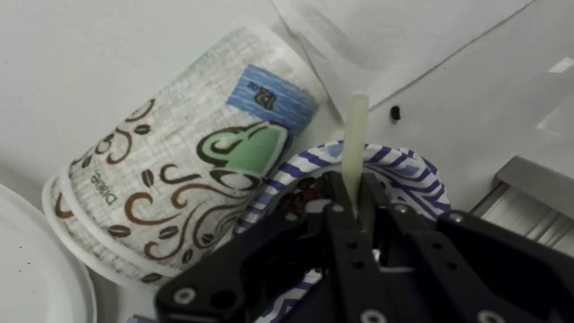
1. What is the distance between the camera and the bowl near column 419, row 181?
approx. 0.21 metres
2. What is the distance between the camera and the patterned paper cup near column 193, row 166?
approx. 0.14 metres
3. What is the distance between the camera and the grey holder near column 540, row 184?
approx. 0.24 metres
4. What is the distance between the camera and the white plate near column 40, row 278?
approx. 0.22 metres
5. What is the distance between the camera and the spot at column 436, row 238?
approx. 0.10 metres
